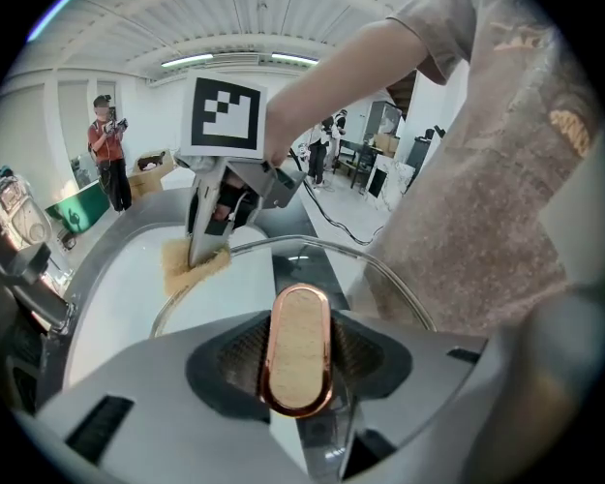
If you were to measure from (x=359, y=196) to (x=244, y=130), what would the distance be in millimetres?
2866

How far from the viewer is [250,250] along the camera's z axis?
20.7 cm

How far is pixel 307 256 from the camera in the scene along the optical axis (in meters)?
0.22

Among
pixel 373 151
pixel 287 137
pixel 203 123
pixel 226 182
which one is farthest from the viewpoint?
pixel 373 151

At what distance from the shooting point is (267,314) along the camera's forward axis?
9.4 centimetres

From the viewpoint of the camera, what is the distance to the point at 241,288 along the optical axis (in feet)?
0.54

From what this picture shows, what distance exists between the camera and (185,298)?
13.8 cm

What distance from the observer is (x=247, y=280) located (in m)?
0.17

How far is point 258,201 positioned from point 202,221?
2.61 inches

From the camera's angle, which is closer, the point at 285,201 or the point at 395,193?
the point at 285,201

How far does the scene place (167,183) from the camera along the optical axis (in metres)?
0.83

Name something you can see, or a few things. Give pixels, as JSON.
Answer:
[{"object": "glass pot lid", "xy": [378, 284]}]

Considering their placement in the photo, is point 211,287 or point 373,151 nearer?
point 211,287

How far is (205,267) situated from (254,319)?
3.85 inches

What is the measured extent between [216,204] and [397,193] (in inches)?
106.48

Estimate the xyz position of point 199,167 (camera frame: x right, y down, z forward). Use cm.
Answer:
(-8.4, -6.1, 9.7)

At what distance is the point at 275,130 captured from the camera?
0.419 ft

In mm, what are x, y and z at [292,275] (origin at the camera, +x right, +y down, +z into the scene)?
(-13, 44, 189)
